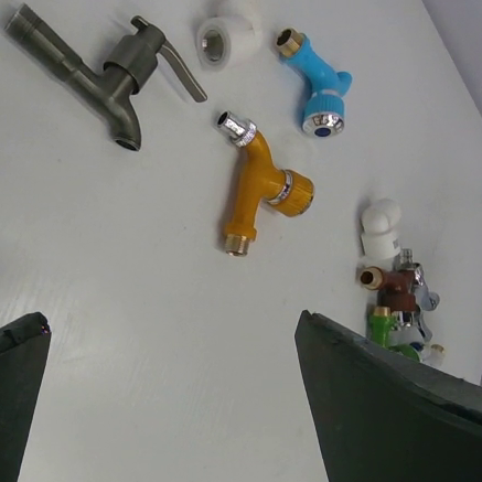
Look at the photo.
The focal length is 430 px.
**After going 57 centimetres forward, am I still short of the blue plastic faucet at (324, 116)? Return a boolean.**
false

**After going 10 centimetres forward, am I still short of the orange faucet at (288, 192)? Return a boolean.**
true

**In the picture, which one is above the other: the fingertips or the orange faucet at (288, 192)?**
the orange faucet at (288, 192)

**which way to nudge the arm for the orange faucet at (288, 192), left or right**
right

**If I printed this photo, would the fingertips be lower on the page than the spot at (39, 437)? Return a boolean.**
false

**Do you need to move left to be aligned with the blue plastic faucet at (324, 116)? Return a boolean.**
false

